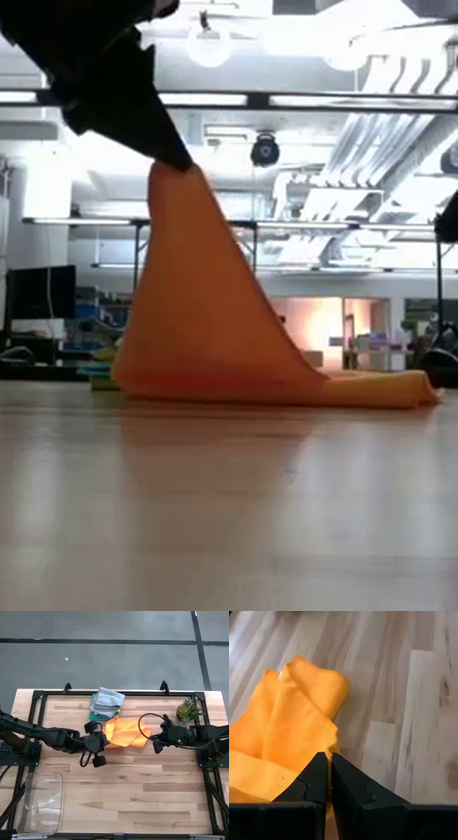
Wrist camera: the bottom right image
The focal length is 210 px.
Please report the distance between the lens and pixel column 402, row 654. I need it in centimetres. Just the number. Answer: 35.7
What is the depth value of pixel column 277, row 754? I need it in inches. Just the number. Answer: 10.4
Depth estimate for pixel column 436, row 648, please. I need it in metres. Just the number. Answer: 0.359
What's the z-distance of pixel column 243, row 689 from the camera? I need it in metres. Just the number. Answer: 0.345
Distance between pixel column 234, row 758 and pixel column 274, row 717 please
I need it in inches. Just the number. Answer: 3.1
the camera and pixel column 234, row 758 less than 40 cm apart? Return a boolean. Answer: true
